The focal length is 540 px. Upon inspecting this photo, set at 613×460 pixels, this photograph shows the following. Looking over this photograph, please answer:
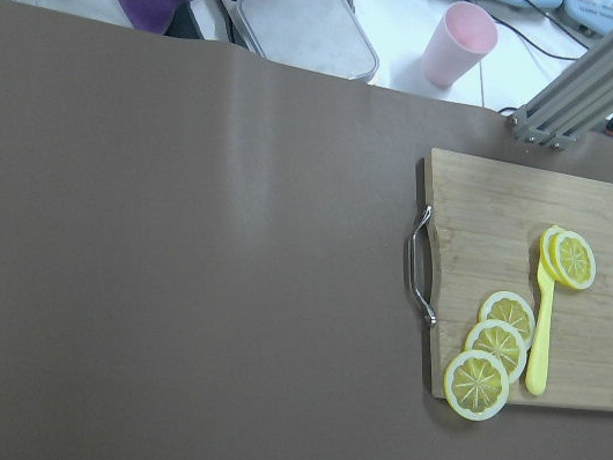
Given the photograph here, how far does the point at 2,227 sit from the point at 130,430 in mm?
186

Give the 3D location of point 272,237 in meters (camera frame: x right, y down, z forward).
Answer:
(-0.030, 0.007, 0.476)

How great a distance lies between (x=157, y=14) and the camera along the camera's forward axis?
2.044ft

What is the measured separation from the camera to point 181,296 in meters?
0.435

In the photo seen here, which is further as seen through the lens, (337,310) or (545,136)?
(545,136)

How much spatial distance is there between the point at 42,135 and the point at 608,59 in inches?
19.39

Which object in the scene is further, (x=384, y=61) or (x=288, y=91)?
(x=384, y=61)

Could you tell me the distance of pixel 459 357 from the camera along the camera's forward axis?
456mm

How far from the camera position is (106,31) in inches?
19.74

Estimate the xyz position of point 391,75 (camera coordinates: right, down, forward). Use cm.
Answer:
(11.1, -20.2, 71.2)

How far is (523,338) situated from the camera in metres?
0.486

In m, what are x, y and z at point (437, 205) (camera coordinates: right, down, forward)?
(0.125, -0.024, 0.516)

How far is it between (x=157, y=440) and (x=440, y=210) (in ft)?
1.046

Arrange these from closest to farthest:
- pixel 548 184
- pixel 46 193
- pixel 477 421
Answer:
pixel 46 193 → pixel 477 421 → pixel 548 184

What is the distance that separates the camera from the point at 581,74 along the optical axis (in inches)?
19.91

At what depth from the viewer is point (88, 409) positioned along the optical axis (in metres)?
0.387

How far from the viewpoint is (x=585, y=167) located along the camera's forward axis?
604 millimetres

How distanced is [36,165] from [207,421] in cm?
24.9

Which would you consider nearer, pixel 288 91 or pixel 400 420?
pixel 400 420

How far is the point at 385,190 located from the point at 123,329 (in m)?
0.273

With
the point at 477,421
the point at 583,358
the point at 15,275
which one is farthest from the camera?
the point at 583,358

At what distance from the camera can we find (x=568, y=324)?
510 millimetres

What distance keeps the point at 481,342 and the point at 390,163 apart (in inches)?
7.56
